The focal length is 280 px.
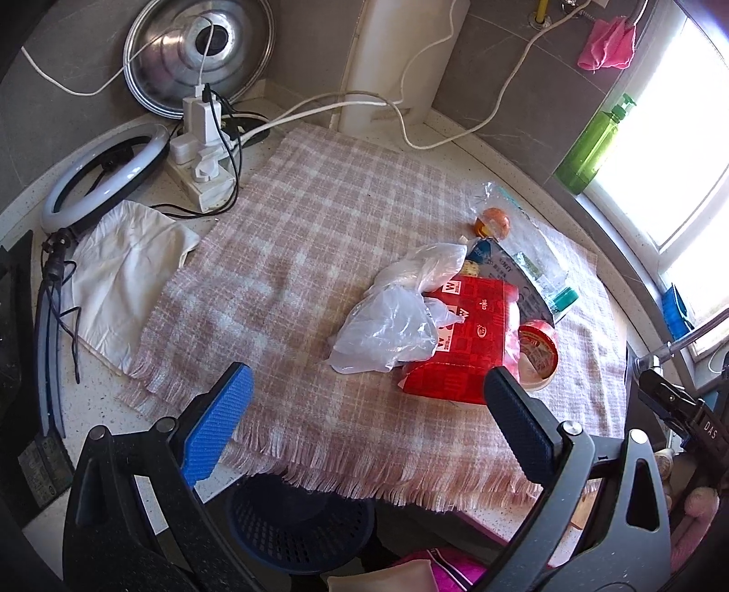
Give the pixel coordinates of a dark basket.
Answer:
(296, 524)

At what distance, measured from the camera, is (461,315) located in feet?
0.78

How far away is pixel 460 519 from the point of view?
0.621ft

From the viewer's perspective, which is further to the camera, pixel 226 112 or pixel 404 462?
pixel 226 112

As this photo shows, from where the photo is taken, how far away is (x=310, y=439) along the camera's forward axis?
0.672 ft

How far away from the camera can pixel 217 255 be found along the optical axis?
26.1 cm

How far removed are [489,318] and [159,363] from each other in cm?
29.8

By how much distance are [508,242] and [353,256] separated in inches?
8.87

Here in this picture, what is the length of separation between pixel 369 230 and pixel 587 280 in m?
0.43

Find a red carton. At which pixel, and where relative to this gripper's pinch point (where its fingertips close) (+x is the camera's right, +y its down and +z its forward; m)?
(460,342), offset (0.078, 0.009, 0.087)

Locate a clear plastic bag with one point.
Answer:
(392, 328)

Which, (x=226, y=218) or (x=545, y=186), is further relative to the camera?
(x=545, y=186)

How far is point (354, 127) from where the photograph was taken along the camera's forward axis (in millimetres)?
453

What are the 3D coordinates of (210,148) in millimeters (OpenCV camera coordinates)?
(-188, -169, 271)

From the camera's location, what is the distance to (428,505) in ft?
0.65

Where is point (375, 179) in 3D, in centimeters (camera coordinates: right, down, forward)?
(1.4, -16.2, 39.5)

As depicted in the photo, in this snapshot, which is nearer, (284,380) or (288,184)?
(284,380)

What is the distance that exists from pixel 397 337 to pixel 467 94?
0.59 meters

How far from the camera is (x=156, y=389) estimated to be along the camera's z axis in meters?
0.18

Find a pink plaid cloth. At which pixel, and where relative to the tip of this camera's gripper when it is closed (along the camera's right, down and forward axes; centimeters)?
(319, 255), offset (-4.9, -7.0, 16.5)

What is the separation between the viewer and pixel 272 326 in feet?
0.79
